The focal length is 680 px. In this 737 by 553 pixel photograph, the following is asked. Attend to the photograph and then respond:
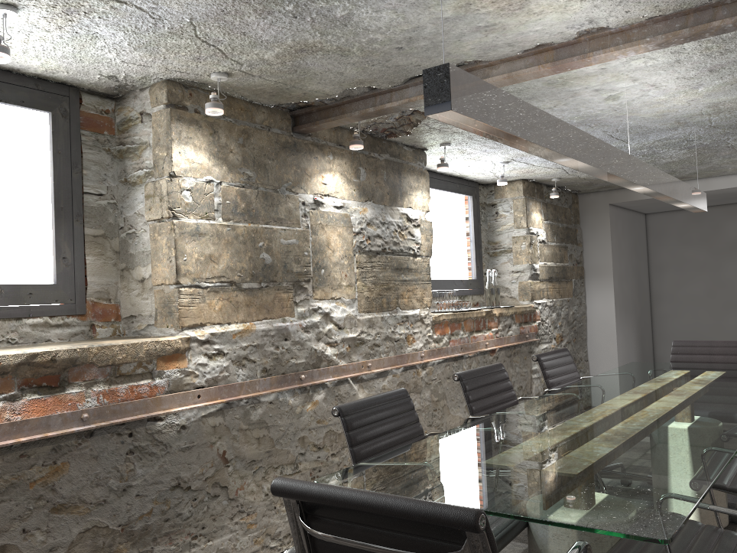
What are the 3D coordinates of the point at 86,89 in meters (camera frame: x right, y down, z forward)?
(-1.22, -0.81, 2.92)

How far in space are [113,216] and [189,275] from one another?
0.48 meters

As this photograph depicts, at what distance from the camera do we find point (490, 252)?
597 centimetres

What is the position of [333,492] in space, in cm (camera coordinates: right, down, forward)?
(-7, 41, 130)

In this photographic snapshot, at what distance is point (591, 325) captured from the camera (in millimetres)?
6822

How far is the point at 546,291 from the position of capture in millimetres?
6019

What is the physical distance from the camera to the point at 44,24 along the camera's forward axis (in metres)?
2.23

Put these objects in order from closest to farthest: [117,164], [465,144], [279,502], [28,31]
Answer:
[28,31], [117,164], [279,502], [465,144]

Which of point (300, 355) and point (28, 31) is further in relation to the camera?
point (300, 355)

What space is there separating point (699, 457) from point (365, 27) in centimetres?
174

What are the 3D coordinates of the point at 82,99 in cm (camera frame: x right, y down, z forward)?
(-125, -77, 294)

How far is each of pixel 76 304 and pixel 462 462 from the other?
176 cm

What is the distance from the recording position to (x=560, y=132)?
2.16 meters

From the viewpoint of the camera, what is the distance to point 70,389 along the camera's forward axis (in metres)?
2.38

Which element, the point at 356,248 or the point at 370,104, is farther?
the point at 356,248

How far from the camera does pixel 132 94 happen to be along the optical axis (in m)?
2.96

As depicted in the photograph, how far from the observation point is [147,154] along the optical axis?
2897mm

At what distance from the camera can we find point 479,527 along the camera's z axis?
1.13 m

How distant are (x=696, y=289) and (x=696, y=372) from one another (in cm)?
418

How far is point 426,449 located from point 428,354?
2143 mm

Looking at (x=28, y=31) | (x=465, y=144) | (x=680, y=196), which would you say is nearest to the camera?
(x=28, y=31)

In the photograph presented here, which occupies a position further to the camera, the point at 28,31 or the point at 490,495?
the point at 28,31

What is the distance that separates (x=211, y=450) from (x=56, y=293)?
0.91 metres
